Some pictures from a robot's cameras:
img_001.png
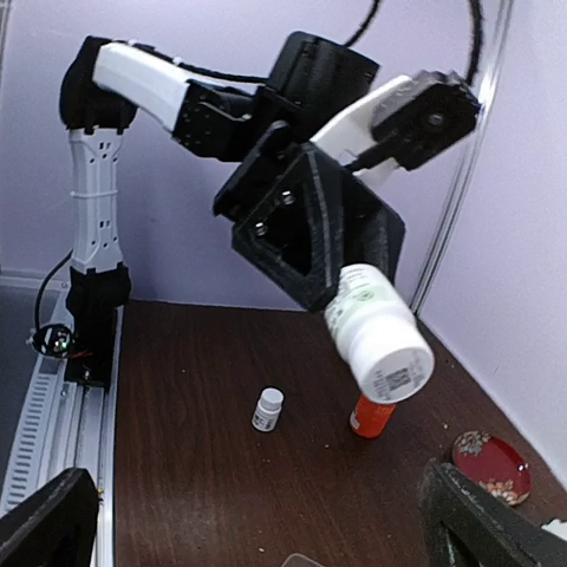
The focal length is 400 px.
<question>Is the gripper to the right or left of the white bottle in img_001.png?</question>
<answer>left</answer>
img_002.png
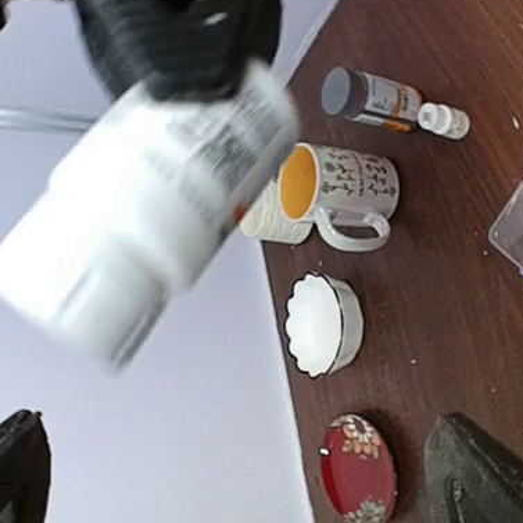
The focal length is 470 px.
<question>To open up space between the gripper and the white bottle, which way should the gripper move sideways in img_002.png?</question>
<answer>right</answer>
